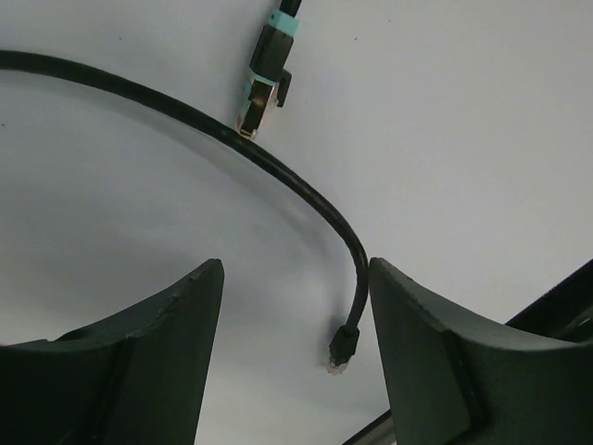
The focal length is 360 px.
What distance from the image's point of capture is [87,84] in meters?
0.12

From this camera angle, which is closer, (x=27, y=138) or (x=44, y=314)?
(x=27, y=138)

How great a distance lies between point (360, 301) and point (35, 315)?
0.510 feet

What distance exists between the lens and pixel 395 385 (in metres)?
0.11

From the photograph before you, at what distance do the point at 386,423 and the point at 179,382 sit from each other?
0.22 m

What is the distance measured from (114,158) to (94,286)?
0.213ft

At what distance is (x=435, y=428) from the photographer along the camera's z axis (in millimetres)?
80

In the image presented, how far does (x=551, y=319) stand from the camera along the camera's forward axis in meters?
0.22

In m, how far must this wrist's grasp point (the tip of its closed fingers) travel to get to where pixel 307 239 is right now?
0.02

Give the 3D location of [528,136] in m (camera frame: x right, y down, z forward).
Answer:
(0.101, -0.039, 0.158)

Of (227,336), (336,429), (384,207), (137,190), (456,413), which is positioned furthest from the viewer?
(336,429)

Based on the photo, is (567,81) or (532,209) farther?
(532,209)

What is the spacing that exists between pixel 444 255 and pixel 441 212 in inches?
1.06

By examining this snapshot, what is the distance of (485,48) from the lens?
0.445 ft

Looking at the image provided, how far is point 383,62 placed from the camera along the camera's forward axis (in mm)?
133

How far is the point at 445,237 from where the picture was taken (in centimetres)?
18.2

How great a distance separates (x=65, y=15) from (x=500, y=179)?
181 mm

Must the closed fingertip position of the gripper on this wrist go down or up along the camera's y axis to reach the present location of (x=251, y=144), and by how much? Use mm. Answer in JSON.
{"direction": "up", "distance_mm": 47}

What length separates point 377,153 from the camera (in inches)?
5.99

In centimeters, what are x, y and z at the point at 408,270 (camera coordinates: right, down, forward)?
(5.7, 2.3, 19.0)

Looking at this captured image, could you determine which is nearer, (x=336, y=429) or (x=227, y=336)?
(x=227, y=336)

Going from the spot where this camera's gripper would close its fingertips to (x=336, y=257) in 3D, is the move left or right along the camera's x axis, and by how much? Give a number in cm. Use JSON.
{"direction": "right", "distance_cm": 2.0}

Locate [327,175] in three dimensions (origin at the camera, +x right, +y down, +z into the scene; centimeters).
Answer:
(1.2, -2.1, 15.4)

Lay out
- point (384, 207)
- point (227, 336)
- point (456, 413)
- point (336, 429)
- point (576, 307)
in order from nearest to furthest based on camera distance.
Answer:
point (456, 413) → point (384, 207) → point (227, 336) → point (576, 307) → point (336, 429)

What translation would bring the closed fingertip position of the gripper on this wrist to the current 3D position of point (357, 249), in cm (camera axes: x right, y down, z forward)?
(2.7, -0.7, 0.9)

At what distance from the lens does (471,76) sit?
0.14 metres

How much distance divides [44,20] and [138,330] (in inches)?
4.04
